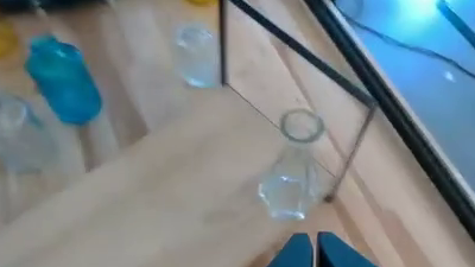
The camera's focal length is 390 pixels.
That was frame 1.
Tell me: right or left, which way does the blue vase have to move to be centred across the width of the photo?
right
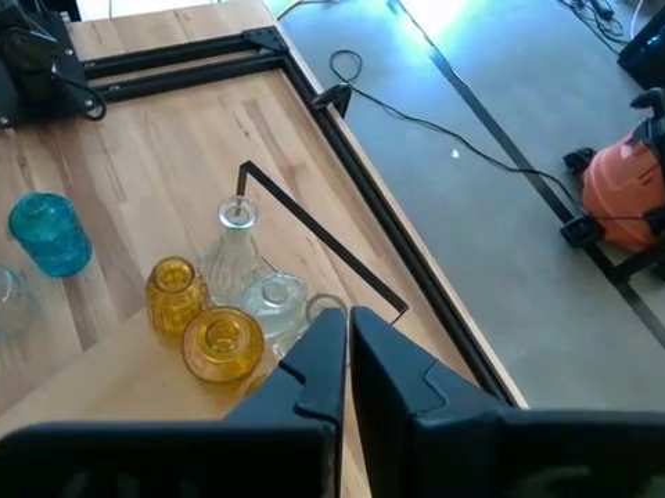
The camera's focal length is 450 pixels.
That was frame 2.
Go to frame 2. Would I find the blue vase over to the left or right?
left
